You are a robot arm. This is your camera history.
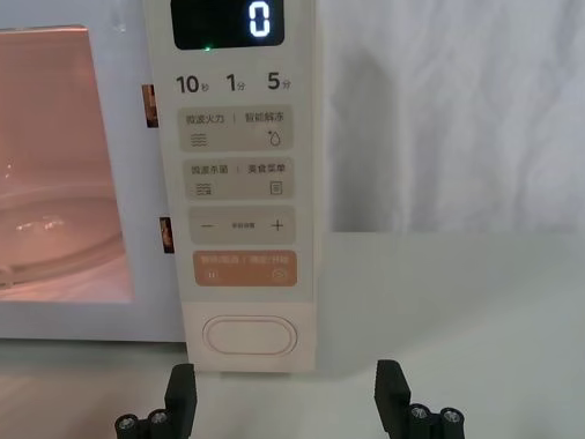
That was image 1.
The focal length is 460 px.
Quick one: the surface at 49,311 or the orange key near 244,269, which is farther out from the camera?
surface at 49,311
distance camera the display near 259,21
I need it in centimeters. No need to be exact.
21
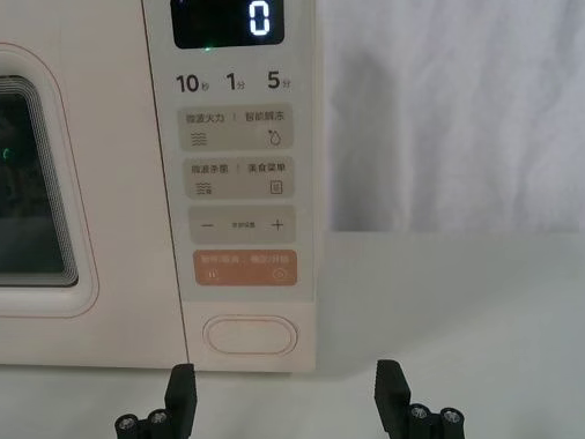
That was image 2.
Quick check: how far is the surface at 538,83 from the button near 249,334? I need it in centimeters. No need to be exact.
46
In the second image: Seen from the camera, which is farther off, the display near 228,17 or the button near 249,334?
button
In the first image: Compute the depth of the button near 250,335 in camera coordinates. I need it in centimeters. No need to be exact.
28
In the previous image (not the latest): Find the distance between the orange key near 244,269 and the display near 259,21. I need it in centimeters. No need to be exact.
13
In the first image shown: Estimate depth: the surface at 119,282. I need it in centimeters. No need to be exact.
33
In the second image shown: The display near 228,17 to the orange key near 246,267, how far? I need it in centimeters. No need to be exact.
13
